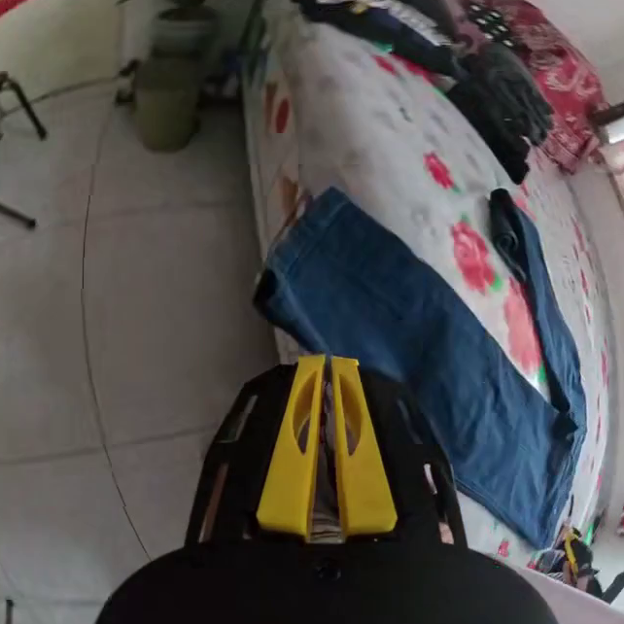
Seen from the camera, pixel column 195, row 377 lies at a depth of 96.9 cm.
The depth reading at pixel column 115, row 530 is 66.5 cm.
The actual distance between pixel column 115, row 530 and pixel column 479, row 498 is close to 122.1 cm.
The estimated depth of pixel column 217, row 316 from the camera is 104.9 cm.
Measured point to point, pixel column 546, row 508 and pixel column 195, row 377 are 119.9 cm apart.
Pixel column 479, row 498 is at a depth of 31.4 cm.
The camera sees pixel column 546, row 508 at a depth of 39.0 cm.
